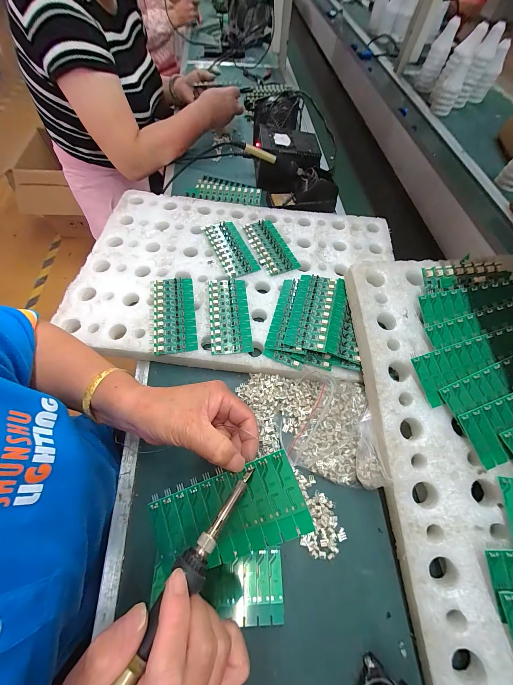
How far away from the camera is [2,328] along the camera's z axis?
0.234m

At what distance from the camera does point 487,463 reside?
0.286 meters

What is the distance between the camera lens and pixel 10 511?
179 mm

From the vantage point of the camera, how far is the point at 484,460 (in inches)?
11.30

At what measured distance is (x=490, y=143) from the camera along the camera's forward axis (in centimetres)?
84.7

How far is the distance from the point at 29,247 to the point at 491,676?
228.1 cm

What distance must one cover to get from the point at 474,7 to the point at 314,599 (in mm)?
2304

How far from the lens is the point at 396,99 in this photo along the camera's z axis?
44.02 inches

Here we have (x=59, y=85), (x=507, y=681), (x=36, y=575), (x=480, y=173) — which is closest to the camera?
(x=36, y=575)

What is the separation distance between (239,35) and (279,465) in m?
1.755

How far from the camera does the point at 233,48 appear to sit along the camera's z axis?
43.75 inches

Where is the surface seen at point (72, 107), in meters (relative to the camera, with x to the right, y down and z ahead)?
(-0.421, -0.536, 0.584)

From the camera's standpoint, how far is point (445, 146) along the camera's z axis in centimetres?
85.8

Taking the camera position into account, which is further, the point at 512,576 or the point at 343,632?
the point at 343,632

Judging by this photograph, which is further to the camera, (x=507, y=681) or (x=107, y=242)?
(x=107, y=242)

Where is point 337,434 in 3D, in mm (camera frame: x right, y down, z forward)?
(114, 130, 363)

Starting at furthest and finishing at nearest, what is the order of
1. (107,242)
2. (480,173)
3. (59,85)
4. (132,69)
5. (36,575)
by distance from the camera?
(480,173) → (132,69) → (59,85) → (107,242) → (36,575)

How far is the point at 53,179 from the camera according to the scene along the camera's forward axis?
3.976 feet

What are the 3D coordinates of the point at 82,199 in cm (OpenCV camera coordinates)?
(-58.9, -48.4, 86.5)

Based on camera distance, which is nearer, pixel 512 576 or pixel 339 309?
pixel 512 576

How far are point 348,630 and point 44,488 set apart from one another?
1.093ft

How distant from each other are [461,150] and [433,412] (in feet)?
3.227

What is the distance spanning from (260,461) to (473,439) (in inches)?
9.93
